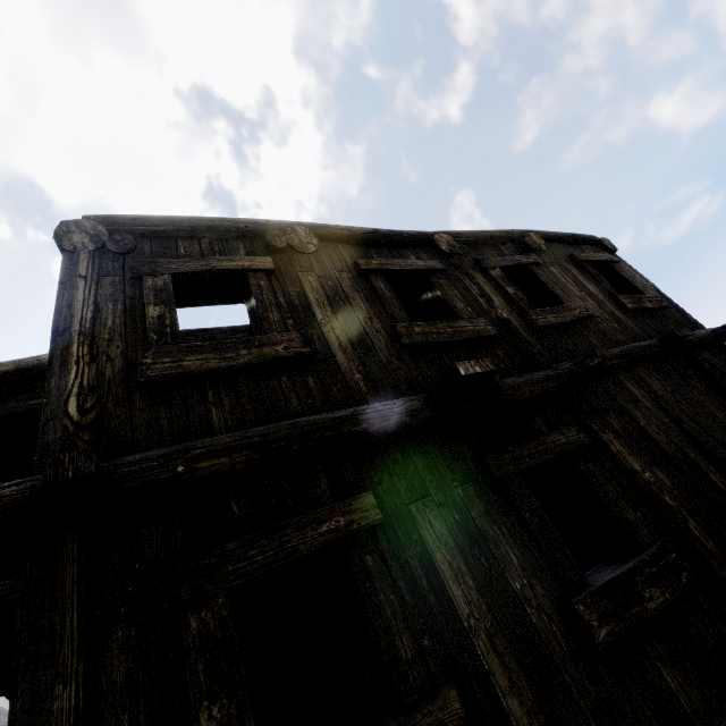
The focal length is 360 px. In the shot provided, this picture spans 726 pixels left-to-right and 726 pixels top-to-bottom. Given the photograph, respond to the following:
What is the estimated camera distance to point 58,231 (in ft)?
10.9

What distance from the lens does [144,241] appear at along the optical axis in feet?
12.0

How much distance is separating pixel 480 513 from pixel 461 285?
3.14 m

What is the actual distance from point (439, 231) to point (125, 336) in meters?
4.55

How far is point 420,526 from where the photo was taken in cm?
261

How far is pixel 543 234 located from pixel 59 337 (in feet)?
24.1

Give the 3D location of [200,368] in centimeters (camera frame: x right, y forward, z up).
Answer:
(-126, 281, -4)

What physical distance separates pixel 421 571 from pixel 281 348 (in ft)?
6.67

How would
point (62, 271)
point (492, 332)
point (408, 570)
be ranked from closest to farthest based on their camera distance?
1. point (408, 570)
2. point (62, 271)
3. point (492, 332)

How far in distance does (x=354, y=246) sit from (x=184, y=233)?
80.8 inches

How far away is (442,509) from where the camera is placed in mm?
2750

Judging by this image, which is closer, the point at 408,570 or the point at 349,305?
the point at 408,570

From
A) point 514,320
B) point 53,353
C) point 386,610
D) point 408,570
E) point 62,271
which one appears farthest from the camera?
point 514,320

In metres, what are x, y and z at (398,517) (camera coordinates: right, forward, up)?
(0.26, 2.61, -1.11)

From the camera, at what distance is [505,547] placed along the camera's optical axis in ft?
8.90

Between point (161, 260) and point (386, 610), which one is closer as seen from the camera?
point (386, 610)

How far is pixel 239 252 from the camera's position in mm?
4008

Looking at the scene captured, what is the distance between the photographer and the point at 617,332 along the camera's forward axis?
5.42 meters

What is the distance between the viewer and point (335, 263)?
4438 millimetres

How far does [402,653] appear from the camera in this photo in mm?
2047

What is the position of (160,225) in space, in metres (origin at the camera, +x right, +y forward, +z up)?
(-2.11, 3.78, 1.43)

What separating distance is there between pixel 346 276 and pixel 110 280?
2.35 metres

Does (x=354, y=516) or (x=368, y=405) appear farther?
(x=368, y=405)
